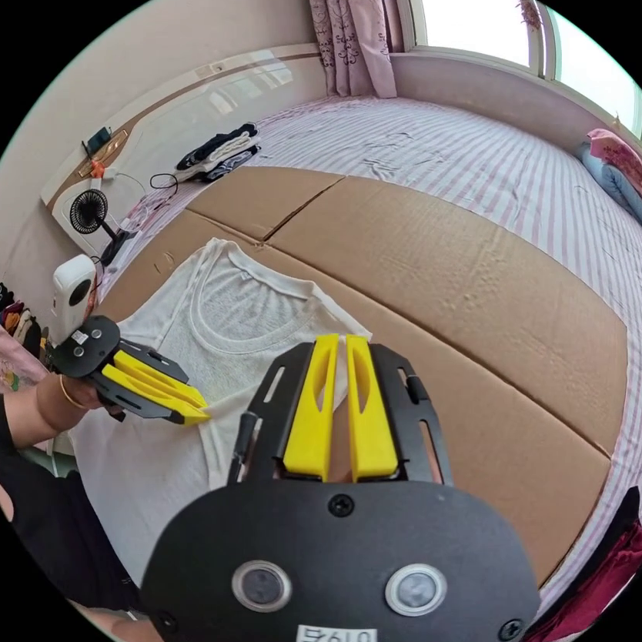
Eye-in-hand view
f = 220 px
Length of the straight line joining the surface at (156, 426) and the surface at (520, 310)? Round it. around 60 cm
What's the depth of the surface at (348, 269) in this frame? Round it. around 33 cm
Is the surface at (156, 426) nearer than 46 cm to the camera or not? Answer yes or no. yes
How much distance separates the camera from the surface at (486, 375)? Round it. around 21 cm
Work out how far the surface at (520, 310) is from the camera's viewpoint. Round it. around 23 cm
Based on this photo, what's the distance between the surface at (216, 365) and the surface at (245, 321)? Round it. around 8 cm
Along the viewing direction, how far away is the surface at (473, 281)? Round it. around 27 cm
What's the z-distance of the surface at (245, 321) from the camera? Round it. around 33 cm
